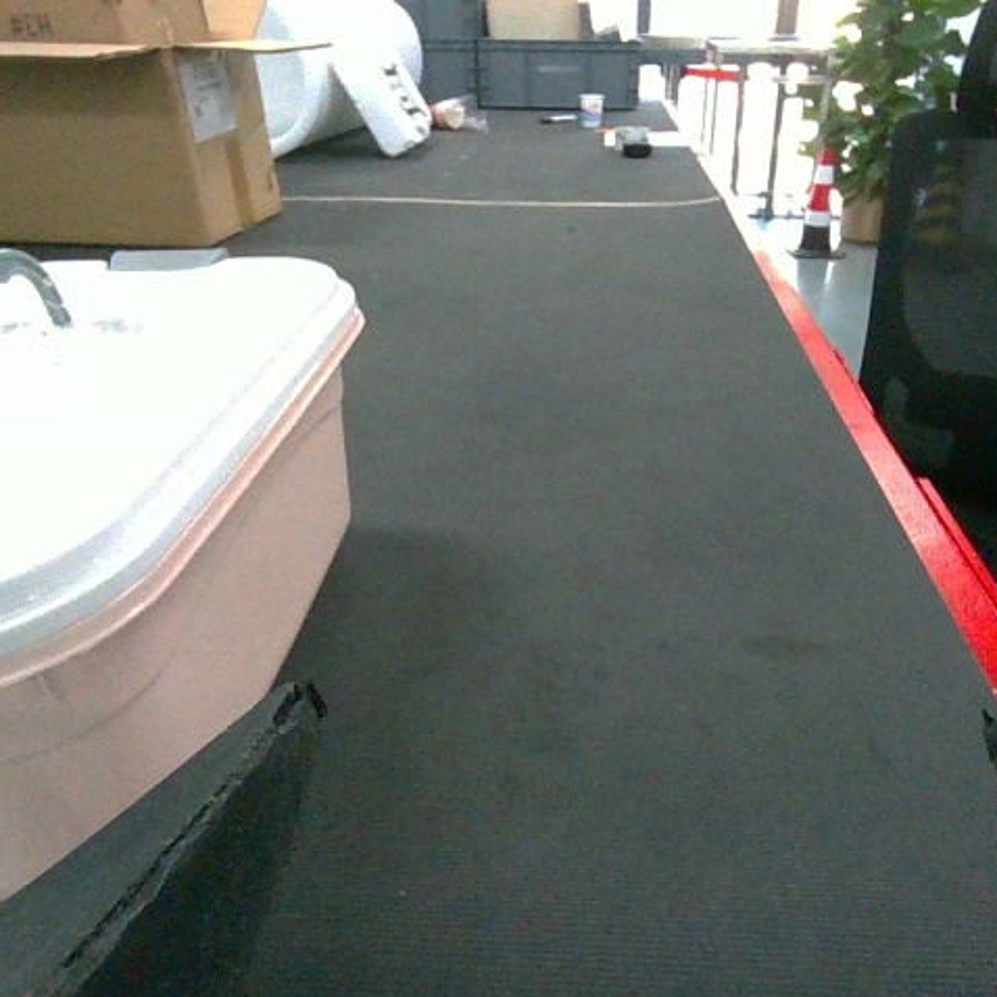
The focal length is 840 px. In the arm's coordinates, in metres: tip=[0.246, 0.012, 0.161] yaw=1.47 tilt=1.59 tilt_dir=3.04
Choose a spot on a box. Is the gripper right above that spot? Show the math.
Box: at (122, 626)
Going straight down, the gripper lands: below the picture
Offset right in the picture ~ -0.137 m
Offset up in the picture ~ 0.111 m
Picture right, in the arm's axes = (cos(yaw), sin(yaw)) = (cos(1.47), sin(1.47)) = (0.101, 0.995)
Picture up, in the arm's axes = (-sin(yaw), cos(yaw)) = (-0.995, 0.101)
Move = offset right * picture right + offset up * picture up = -0.137 * (0.101, 0.995) + 0.111 * (-0.995, 0.101) = (-0.124, -0.125) m
Goal = tip + move = (0.246, 0.012) + (-0.124, -0.125) = (0.122, -0.113) m
Distance to move = sqrt((-0.124)**2 + (-0.125)**2) = 0.176 m
Lined up (within 0.02 m)? 0.176 >= 0.02, so no
